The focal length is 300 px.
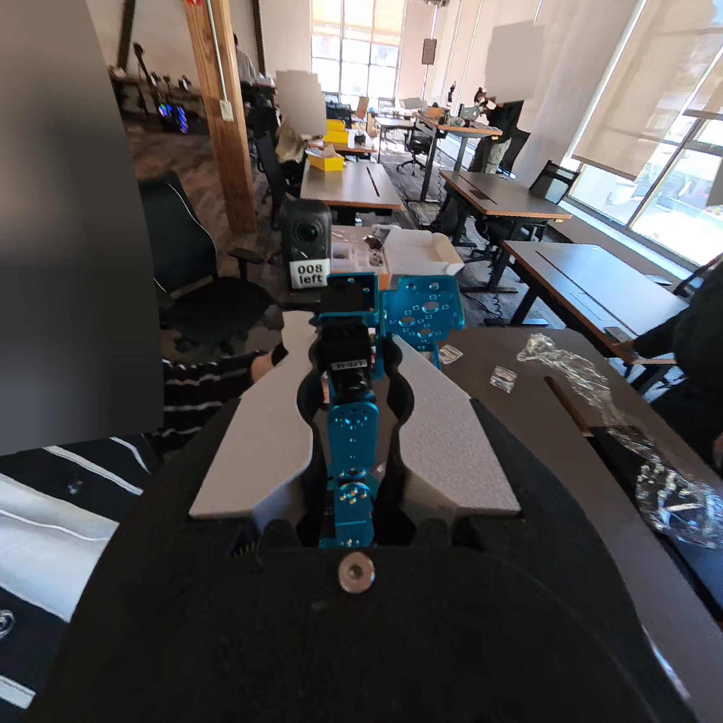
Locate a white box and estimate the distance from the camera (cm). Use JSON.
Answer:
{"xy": [414, 250], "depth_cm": 162.0}

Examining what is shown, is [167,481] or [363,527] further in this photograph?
[363,527]

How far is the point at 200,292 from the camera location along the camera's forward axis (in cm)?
174.2

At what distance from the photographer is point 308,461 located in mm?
73

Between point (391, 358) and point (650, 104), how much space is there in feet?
16.558

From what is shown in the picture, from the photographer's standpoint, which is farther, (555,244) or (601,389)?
(555,244)

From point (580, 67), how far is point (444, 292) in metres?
5.851

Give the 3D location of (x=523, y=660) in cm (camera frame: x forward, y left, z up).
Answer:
(4.1, -2.2, -4.1)

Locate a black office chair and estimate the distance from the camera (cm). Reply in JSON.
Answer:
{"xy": [196, 273], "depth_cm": 170.7}

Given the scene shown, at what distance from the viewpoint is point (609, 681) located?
40 millimetres

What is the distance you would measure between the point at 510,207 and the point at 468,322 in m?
0.963

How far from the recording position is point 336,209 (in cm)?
226.9

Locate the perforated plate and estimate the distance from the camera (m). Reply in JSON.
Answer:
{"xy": [424, 309], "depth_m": 0.137}

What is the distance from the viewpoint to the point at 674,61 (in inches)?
116.13

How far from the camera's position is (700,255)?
9.572 feet

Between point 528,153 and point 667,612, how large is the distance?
6.052 m

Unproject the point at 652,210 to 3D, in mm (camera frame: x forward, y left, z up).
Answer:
(3309, -3178, 1645)

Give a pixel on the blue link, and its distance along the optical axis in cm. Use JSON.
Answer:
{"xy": [352, 442], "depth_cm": 15.7}

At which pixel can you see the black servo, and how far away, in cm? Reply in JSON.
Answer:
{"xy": [346, 352], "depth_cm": 12.3}

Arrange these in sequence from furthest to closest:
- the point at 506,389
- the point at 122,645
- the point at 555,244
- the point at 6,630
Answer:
the point at 555,244 → the point at 506,389 → the point at 6,630 → the point at 122,645

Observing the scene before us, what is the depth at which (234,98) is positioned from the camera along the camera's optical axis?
262.9 cm

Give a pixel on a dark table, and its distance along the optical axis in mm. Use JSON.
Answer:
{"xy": [528, 399], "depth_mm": 556}

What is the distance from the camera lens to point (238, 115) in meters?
2.737
